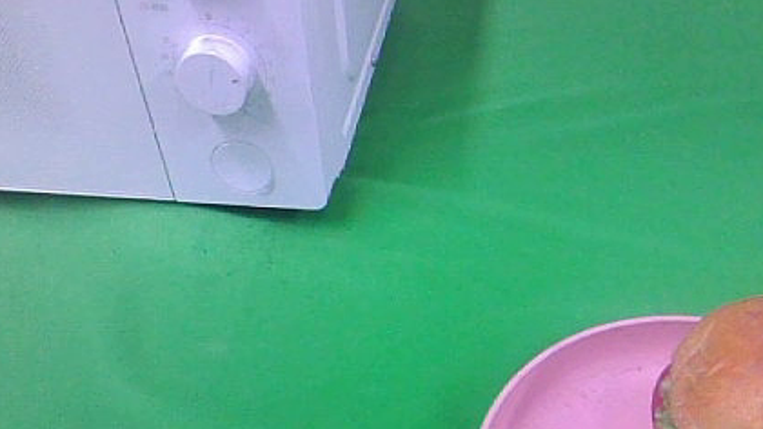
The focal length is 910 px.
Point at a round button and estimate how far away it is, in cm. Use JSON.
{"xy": [242, 164], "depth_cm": 51.2}
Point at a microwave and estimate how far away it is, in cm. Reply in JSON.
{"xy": [137, 69], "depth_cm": 47.2}
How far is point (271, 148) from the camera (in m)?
0.50
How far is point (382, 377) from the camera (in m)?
0.48
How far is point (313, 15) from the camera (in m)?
0.46
